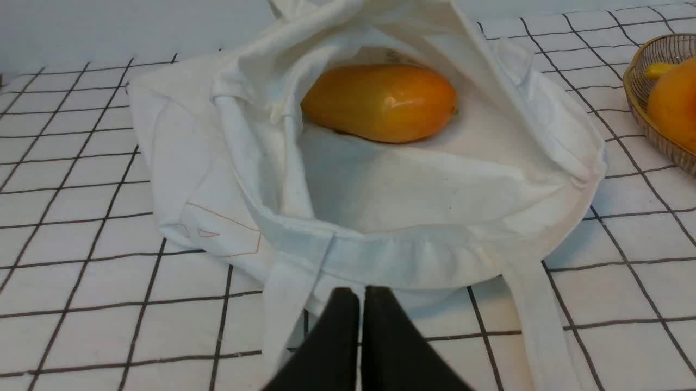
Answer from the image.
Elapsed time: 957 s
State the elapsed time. 957 seconds
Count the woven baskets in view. There is one woven basket.
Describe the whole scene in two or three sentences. A white fabric bag lies open on a white surface with a grid of dark lines, and an orange-yellow fruit rests inside it. At the right edge, a woven basket holding more orange and yellow items is partly in view. Dark gripper fingers reach in from the bottom of the picture.
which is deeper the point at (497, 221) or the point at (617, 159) The point at (617, 159).
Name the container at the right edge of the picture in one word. Basket
